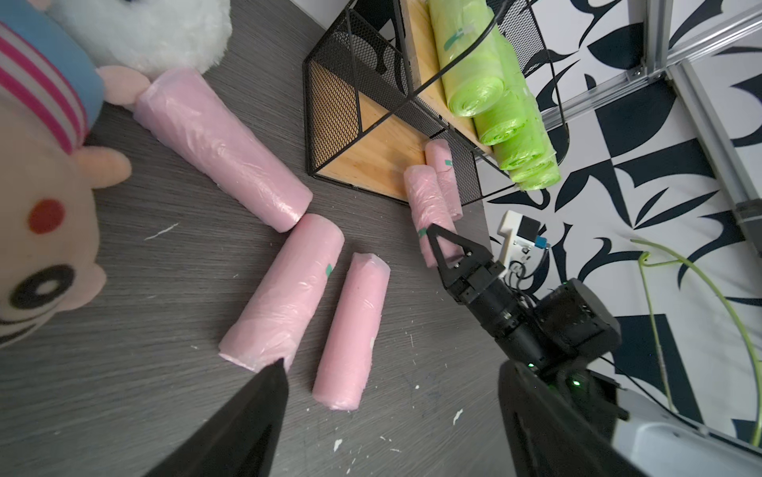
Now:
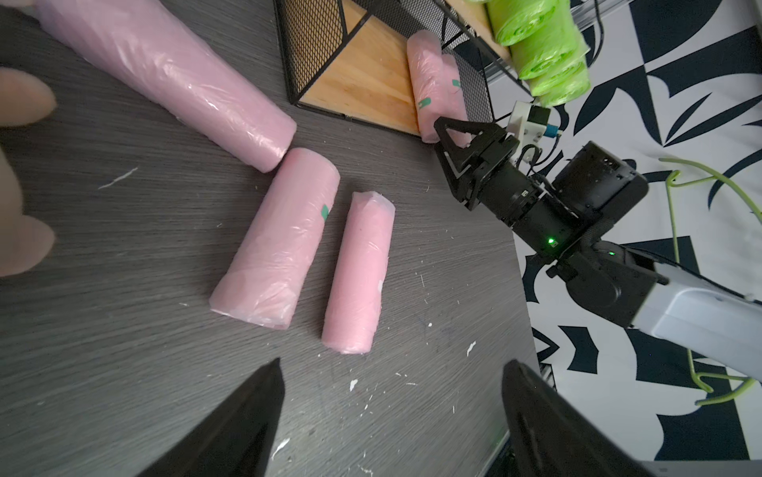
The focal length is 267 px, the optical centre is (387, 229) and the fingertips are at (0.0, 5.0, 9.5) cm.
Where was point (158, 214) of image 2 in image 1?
[187, 264]
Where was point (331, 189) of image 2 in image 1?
[336, 250]
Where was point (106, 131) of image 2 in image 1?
[161, 193]
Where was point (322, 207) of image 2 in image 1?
[327, 266]
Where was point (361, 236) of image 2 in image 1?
[358, 294]
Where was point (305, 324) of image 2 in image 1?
[298, 376]
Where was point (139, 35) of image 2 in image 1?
[204, 126]
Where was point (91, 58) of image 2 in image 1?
[163, 139]
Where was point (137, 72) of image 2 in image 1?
[196, 151]
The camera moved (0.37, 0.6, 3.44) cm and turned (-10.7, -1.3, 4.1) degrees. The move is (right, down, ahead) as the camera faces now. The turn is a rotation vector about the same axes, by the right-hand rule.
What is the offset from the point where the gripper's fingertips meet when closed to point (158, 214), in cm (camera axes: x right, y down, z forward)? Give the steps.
In image 1: (187, 264)
Lens distortion: small
Without the rotation = (187, 264) rotated by (10.7, 1.3, -4.1) degrees = (200, 227)
Parallax in x = 200 - 158 = 42 px
Pixels from centre = 200 - 387 = -187 px
Depth = (focal length * move right - pixels from centre * move ahead) / parallax = (267 * 0.37 - (-187) * 3.44) / 42 = (98.79 - (-643.28)) / 42 = 742.07 / 42 = 17.7 cm
Right of the camera: about -15.3 cm
Down from the camera: about -0.9 cm
Offset = (right, down, depth) - fingertips = (-15.3, -0.9, 17.7) - (0.0, 5.0, 9.5) = (-15.3, -5.9, 8.2) cm
Is that point where the fingertips would close? no
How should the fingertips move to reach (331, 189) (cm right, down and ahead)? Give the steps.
In image 1: (336, 250)
Lens distortion: small, but non-square pixels can throw off triangulation
Depth: about 23.7 cm
Right of the camera: about -5.0 cm
Down from the camera: about -3.4 cm
Offset = (right, down, depth) - fingertips = (-5.0, -3.4, 23.7) - (0.0, 5.0, 9.5) = (-5.0, -8.4, 14.2) cm
Is that point where the fingertips would close? no
